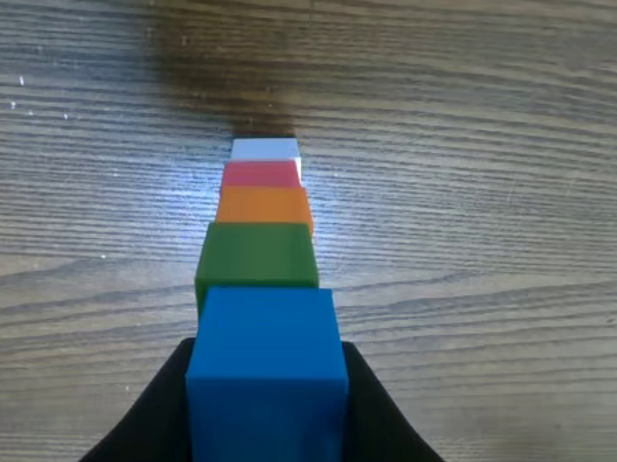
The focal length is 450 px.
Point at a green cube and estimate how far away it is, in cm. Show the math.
Location: (257, 256)
Endpoints: (197, 271), (312, 244)
Size in pixels = sqrt((312 - 197)^2 + (271 - 244)^2) = 118 px
True size ≈ 2.9 cm
Distance from the camera = focal length * true size / size in pixels = 450 * 2.9 / 118 = 11.1 cm
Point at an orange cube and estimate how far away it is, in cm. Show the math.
Location: (252, 204)
Endpoints: (220, 199), (309, 211)
Size in pixels = sqrt((309 - 220)^2 + (211 - 199)^2) = 90 px
True size ≈ 2.6 cm
Distance from the camera = focal length * true size / size in pixels = 450 * 2.6 / 90 = 13.0 cm
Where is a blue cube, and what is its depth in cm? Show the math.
Location: (267, 373)
Endpoints: (186, 378), (346, 378)
Size in pixels = 346 - 186 = 160 px
True size ≈ 2.7 cm
Distance from the camera = focal length * true size / size in pixels = 450 * 2.7 / 160 = 7.6 cm
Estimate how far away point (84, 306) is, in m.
0.219
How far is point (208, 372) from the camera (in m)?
0.076
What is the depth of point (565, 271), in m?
0.216
